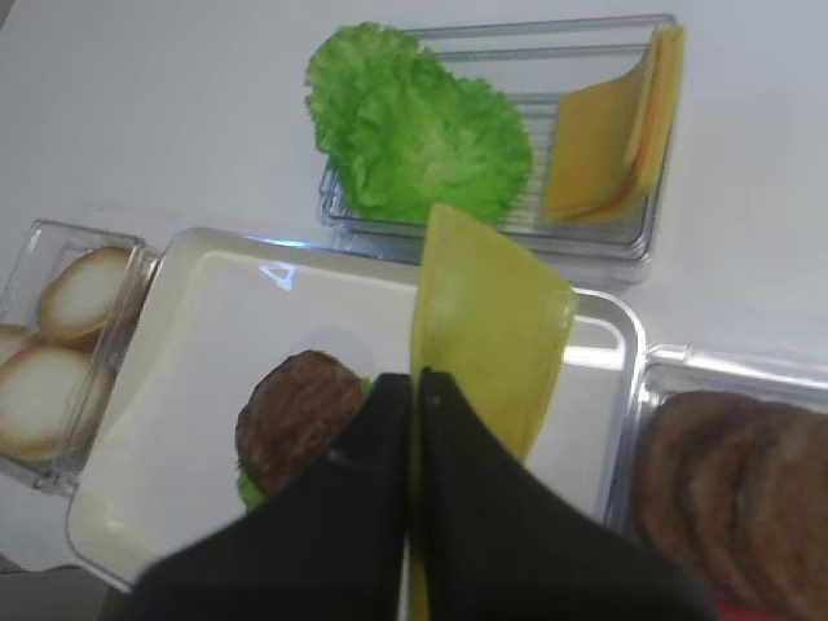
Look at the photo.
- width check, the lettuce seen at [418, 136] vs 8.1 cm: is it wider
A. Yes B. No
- A. Yes
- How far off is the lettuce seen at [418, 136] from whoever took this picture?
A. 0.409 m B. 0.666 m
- A. 0.409 m
